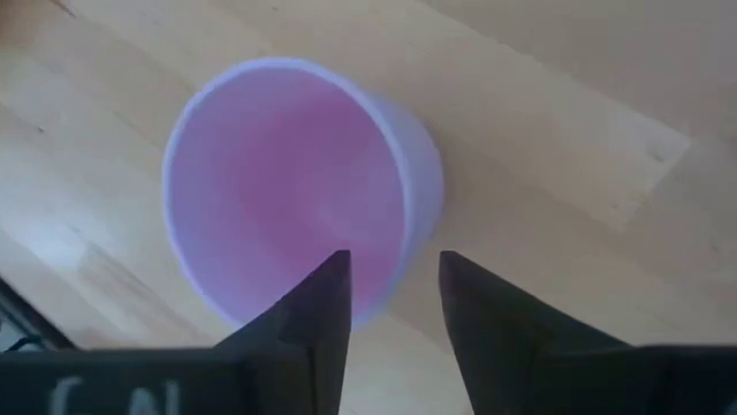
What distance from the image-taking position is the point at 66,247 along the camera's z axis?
28.8 cm

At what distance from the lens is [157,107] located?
0.787 feet

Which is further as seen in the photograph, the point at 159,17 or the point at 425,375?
the point at 159,17

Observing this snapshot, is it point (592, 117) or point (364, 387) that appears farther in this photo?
point (364, 387)

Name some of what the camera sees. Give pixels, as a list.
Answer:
- rim wall [409,219]

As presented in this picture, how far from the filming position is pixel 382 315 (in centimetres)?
20.9

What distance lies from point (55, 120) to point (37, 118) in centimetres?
1.9

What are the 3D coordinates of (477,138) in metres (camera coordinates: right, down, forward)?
(0.053, -0.032, 0.181)

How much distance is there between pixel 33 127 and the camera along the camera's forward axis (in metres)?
0.281

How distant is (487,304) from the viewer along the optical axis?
0.250 feet

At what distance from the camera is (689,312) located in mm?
163

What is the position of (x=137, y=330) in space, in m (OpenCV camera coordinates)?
(-0.170, 0.091, 0.275)

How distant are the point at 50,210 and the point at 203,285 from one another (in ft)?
0.828

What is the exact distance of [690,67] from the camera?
5.95 inches

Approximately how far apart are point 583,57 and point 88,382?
193 millimetres

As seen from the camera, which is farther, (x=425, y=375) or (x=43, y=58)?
(x=43, y=58)

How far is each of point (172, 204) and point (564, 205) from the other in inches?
6.43

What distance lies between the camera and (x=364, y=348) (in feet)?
0.707
